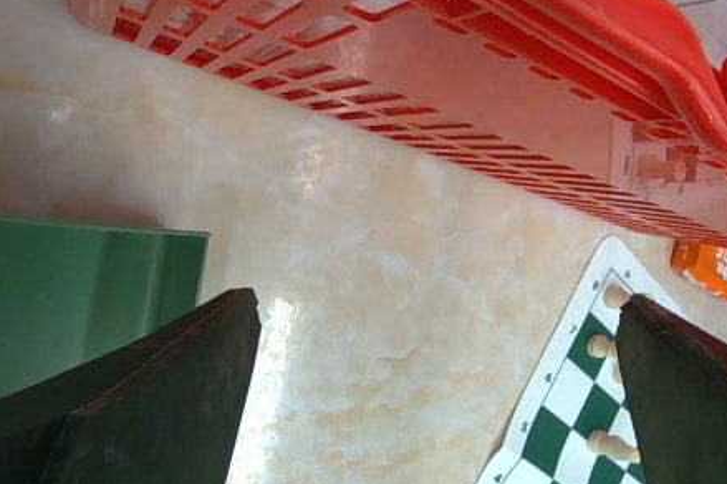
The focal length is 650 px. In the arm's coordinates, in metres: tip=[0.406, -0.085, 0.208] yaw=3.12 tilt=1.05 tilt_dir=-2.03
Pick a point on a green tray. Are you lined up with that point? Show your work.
Green tray: pixel (2, 300)
Spot straight below the gripper: (198, 279)
Error right in the picture ≈ -0.079 m
Error up in the picture ≈ -0.007 m
Picture right, in the arm's axes = (cos(yaw), sin(yaw)) = (cos(3.12), sin(3.12)) = (-1.000, 0.022)
Picture up, in the arm's axes = (-sin(yaw), cos(yaw)) = (-0.022, -1.000)
Move = error right * picture right + error up * picture up = -0.079 * (-1.000, 0.022) + (-0.007) * (-0.022, -1.000) = (0.079, 0.005) m
Target = tip + move = (0.406, -0.085) + (0.079, 0.005) = (0.485, -0.080) m
Distance to move = sqrt(0.079^2 + 0.005^2) = 0.079 m
Lined up (within 0.02 m)? 0.079 >= 0.02, so no
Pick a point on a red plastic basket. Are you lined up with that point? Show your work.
Red plastic basket: pixel (507, 7)
Spot straight below the gripper: (198, 279)
Error right in the picture ≈ -0.019 m (as if seen from straight overhead; perspective puts the point's pixel right of the landing spot)
Error up in the picture ≈ 0.053 m
Picture right, in the arm's axes = (cos(yaw), sin(yaw)) = (cos(3.12), sin(3.12)) = (-1.000, 0.022)
Picture up, in the arm's axes = (-sin(yaw), cos(yaw)) = (-0.022, -1.000)
Move = error right * picture right + error up * picture up = -0.019 * (-1.000, 0.022) + 0.053 * (-0.022, -1.000) = (0.018, -0.053) m
Target = tip + move = (0.406, -0.085) + (0.018, -0.053) = (0.424, -0.138) m
Distance to move = sqrt(0.018^2 + (-0.053)^2) = 0.056 m
Lined up (within 0.02 m)? 0.056 >= 0.02, so no
